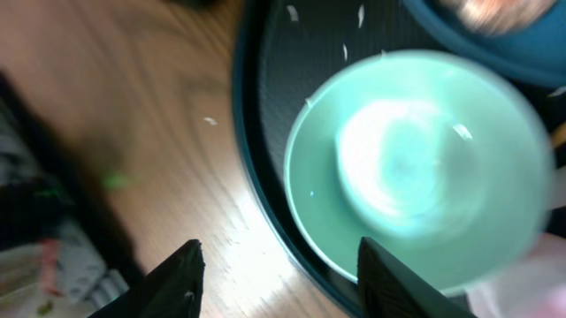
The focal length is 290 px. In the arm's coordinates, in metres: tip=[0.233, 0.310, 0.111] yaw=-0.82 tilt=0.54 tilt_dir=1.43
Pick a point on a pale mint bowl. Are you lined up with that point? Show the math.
Pale mint bowl: pixel (419, 162)
Where the gripper would land: (336, 206)
Error right in the image ≈ 0.053 m
Error up in the image ≈ 0.030 m
Image right, in the arm's axes = (cos(yaw), sin(yaw)) = (cos(-0.82), sin(-0.82)) = (0.682, -0.731)
Image up, in the arm's axes = (-sin(yaw), cos(yaw)) = (0.731, 0.682)
Move = error right · image right + error up · image up = 0.053 · (0.682, -0.731) + 0.030 · (0.731, 0.682) = (0.058, -0.018) m
Goal = tip + move = (0.233, 0.310) + (0.058, -0.018) = (0.291, 0.292) m
Distance to move = √(0.058² + (-0.018)²) = 0.061 m
Lined up (within 0.02 m)? 0.061 ≥ 0.02, so no
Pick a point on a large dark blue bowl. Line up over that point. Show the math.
Large dark blue bowl: pixel (523, 53)
Where the gripper would land: (336, 206)
Error right in the image ≈ 0.105 m
Error up in the image ≈ 0.093 m
Image right, in the arm's axes = (cos(yaw), sin(yaw)) = (cos(-0.82), sin(-0.82)) = (0.682, -0.731)
Image up, in the arm's axes = (-sin(yaw), cos(yaw)) = (0.731, 0.682)
Move = error right · image right + error up · image up = 0.105 · (0.682, -0.731) + 0.093 · (0.731, 0.682) = (0.140, -0.013) m
Goal = tip + move = (0.233, 0.310) + (0.140, -0.013) = (0.373, 0.297) m
Distance to move = √(0.140² + (-0.013)²) = 0.141 m
Lined up to begin with (within 0.02 m)? 0.141 ≥ 0.02, so no
